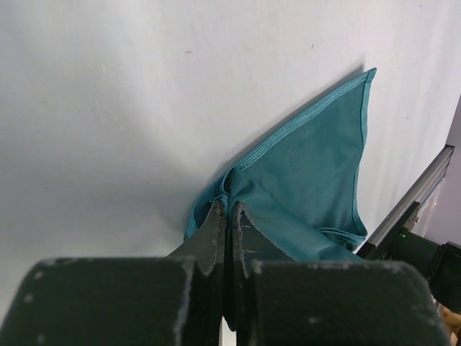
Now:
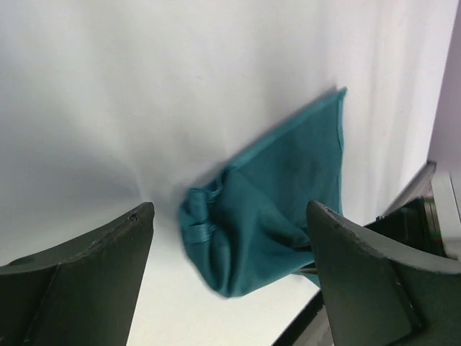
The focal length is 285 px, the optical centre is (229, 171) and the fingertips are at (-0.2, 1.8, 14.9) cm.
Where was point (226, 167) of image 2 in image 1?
[232, 168]
